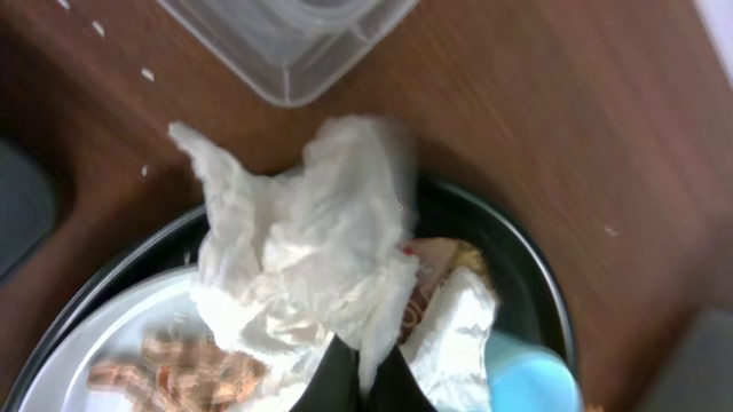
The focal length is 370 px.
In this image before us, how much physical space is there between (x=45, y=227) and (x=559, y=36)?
35.0cm

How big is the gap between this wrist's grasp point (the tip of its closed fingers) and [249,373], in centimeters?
14.0

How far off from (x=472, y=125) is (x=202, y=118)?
0.175 metres

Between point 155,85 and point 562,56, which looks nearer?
point 155,85

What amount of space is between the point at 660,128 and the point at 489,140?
0.187 m

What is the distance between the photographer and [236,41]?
0.200m

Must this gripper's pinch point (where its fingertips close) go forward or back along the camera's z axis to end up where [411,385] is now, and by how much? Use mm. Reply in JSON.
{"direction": "back", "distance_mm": 34}

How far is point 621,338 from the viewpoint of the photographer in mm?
336

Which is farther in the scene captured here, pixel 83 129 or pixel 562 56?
pixel 562 56

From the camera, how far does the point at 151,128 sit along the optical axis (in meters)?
0.194

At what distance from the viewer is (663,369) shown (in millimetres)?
361

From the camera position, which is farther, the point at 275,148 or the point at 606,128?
the point at 606,128

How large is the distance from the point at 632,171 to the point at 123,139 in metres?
0.382

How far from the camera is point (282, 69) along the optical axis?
208mm

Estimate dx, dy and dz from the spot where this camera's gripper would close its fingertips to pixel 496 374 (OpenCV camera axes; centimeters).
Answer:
(6.4, 4.8, 8.5)

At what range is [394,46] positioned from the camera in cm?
23.6

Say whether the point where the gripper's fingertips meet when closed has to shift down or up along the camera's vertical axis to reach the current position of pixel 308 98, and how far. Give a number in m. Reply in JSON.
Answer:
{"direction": "up", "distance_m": 0.096}

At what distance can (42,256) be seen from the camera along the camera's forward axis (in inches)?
7.15

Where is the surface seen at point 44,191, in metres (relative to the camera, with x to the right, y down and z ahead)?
(-0.156, -0.007, 0.177)

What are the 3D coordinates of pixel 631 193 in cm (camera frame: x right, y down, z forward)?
(23.3, -1.1, 32.5)

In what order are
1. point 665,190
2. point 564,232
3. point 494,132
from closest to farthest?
point 494,132, point 564,232, point 665,190

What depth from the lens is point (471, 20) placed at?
254 millimetres

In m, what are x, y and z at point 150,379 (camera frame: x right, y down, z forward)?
(-0.113, 0.090, 0.192)

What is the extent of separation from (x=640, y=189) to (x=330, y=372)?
0.366 meters

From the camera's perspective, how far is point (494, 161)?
270 millimetres

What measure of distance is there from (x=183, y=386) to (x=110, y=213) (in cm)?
9.9

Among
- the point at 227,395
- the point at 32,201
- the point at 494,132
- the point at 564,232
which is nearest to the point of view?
the point at 32,201
